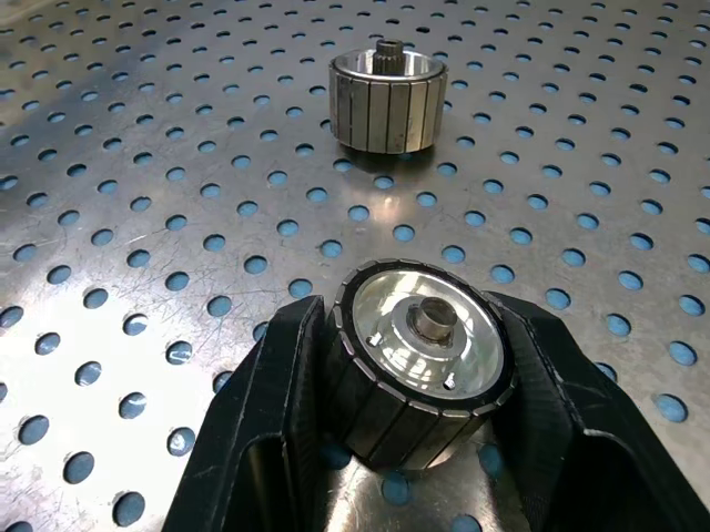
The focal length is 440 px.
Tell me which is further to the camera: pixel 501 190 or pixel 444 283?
pixel 501 190

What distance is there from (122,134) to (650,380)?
181 mm

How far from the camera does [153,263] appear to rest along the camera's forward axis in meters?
0.124

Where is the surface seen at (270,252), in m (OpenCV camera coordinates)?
(-0.022, -0.005, 0.126)

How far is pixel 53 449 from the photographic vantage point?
94 mm

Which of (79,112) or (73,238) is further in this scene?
(79,112)

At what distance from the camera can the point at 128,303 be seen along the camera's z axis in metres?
0.116

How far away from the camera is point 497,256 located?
0.406 ft

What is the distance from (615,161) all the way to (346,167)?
3.69 inches

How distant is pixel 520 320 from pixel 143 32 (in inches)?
8.50

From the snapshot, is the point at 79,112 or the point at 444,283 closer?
the point at 444,283

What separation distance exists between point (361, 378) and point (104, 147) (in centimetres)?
13.5

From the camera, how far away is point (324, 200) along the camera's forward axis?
0.454ft

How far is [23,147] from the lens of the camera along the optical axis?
156mm

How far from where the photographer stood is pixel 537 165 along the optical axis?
0.146 metres

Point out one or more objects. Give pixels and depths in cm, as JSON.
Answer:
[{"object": "roller", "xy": [422, 372], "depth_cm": 7.6}]

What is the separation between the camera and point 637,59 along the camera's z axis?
0.611 ft

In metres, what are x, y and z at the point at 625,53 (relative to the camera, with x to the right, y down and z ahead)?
(0.123, -0.094, 0.188)
